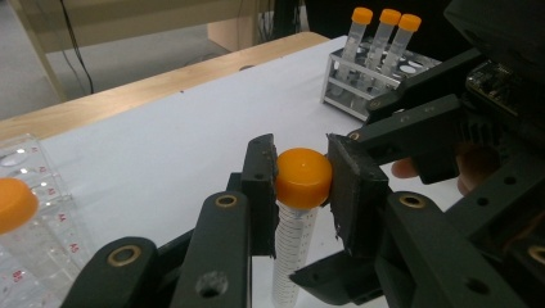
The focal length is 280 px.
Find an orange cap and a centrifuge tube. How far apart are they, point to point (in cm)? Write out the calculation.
Orange cap: pixel (17, 199), depth ≈ 10.8 cm
Centrifuge tube: pixel (303, 179), depth ≈ 9.4 cm
Gap across the image ≈ 11.1 cm
Depth gap = 10.8 − 9.4 = 1.4 cm
Distance = √(gap across the image² + depth gap²) = √(11.1² + 1.4²) = 11.2 cm
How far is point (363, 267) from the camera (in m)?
0.093
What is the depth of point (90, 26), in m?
1.237
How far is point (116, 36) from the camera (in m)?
1.333
